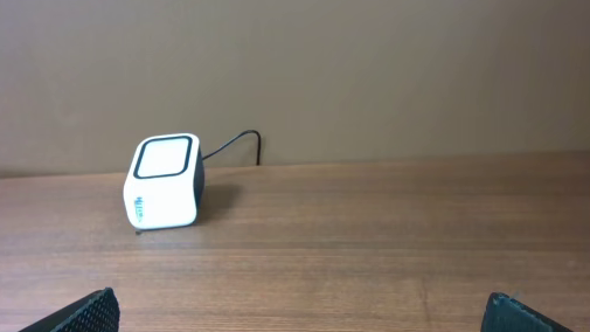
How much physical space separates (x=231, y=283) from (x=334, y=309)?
0.359 ft

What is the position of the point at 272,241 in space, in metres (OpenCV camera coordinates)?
(-0.025, 0.088, 0.442)

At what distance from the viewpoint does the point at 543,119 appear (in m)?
0.57

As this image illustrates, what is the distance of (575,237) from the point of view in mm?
394

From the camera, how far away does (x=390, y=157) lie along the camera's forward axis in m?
0.62

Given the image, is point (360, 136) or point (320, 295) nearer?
point (320, 295)

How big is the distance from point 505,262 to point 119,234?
17.72 inches

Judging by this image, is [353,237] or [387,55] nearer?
[353,237]

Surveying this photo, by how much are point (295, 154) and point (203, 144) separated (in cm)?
15.4

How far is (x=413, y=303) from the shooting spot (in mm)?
335

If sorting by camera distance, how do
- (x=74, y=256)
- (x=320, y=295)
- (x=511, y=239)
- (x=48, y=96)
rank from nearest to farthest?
(x=320, y=295)
(x=511, y=239)
(x=74, y=256)
(x=48, y=96)

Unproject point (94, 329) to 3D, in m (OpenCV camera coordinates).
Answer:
(-0.045, 0.036, 0.084)

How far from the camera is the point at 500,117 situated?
572 millimetres

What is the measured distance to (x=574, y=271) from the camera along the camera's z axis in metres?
0.35

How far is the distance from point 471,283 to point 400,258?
0.07 metres

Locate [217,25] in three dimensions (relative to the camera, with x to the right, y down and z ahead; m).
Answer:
(-0.112, -0.206, 0.557)

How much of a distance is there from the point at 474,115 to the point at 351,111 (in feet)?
0.62

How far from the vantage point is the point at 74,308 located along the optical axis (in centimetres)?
8.0

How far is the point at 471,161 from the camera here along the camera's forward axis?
583 mm

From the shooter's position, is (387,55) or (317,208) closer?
(317,208)

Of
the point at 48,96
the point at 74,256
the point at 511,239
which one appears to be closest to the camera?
the point at 511,239

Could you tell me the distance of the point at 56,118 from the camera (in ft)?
2.12

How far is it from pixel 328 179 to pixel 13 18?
54.1cm
